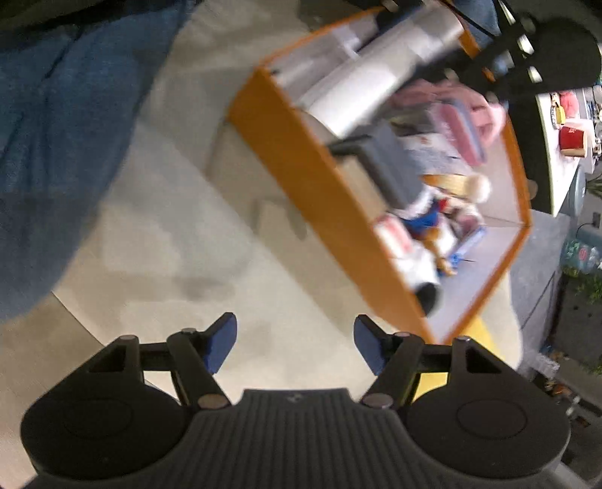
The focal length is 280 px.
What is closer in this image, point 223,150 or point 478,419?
point 478,419

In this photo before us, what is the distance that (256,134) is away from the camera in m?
0.189

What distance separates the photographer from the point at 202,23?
0.179 metres

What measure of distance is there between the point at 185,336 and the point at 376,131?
0.178 m

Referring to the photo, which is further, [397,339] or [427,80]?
[427,80]

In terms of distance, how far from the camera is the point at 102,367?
68 millimetres

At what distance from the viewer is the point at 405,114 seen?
204 millimetres

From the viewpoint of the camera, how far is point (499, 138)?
0.685 feet

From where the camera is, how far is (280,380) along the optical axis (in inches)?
10.77

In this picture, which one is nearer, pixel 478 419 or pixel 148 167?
pixel 478 419

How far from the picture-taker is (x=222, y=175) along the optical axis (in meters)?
0.215

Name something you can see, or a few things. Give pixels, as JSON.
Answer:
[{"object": "beige sofa cushion", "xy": [169, 233]}]

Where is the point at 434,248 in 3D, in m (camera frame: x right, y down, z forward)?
(0.133, -0.009, 0.246)

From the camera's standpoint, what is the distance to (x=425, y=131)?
0.655ft

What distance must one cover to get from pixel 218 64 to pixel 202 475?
0.264m

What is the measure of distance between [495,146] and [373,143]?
15.4 cm

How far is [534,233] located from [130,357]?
185.7 cm

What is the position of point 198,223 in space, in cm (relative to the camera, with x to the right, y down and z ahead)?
(-7.8, -2.8, 21.8)
